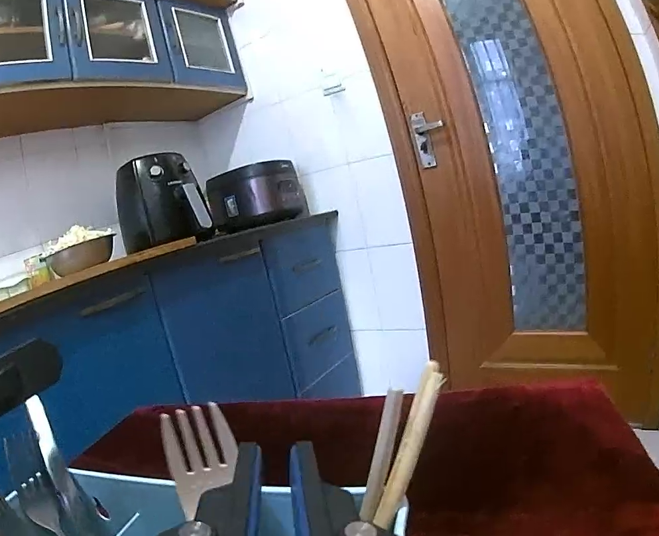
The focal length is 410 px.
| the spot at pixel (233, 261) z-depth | 1010 millimetres |
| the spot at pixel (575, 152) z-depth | 1015 millimetres |
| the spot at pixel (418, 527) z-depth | 215 millimetres |
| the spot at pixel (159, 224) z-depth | 1032 millimetres |
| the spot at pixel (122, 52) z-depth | 986 millimetres |
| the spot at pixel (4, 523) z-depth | 117 millimetres |
